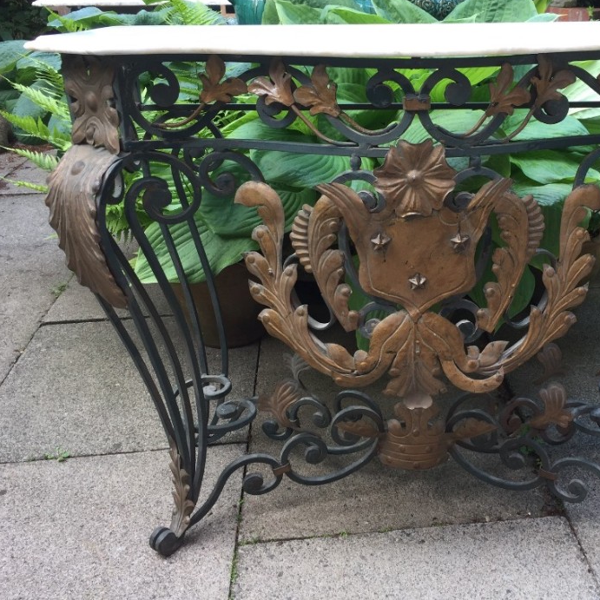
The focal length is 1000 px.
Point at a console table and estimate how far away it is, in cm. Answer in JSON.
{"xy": [414, 234], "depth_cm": 138.8}
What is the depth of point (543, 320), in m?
1.47
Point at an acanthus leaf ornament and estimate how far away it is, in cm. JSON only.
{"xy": [416, 273], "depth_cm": 141.2}
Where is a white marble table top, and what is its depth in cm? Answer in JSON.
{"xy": [405, 36], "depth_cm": 130.8}
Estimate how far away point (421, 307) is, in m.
1.44
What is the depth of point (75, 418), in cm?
185.2
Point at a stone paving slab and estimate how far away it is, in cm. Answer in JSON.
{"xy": [365, 486], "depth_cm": 167.6}
